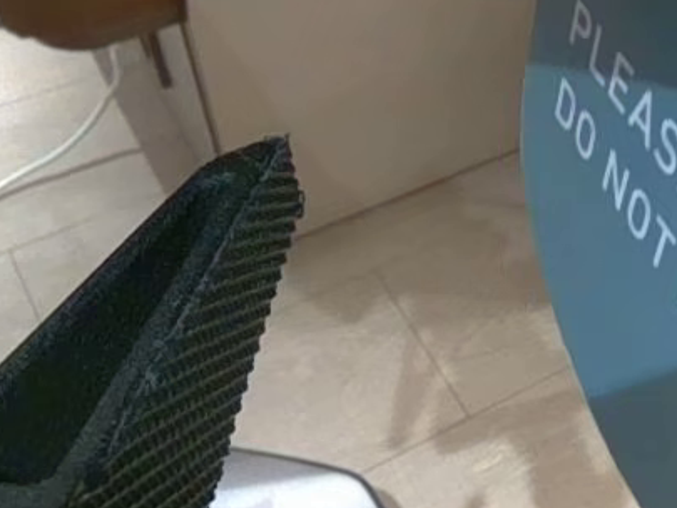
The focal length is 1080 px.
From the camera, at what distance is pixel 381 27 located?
979mm

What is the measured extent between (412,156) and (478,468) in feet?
1.102

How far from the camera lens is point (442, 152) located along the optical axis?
3.706 feet

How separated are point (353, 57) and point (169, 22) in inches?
6.57

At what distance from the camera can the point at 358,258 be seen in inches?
43.41

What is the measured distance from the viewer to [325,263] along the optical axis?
1107 mm

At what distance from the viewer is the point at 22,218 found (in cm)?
120.6

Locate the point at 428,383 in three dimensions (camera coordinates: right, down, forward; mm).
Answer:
(83, 120, 1005)

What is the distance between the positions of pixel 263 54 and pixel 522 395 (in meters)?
0.375

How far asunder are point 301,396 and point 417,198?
0.248 m

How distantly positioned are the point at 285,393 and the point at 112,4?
0.372 metres

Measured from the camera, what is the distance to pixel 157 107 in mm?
1240

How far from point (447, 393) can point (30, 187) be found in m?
0.511

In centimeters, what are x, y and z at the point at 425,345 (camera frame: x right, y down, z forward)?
(8.2, 8.6, 103.0)

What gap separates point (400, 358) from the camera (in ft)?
3.371

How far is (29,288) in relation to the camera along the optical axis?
45.25 inches

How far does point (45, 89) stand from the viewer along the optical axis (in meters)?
1.324

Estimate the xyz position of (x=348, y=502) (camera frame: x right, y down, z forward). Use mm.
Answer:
(8, 161, 719)
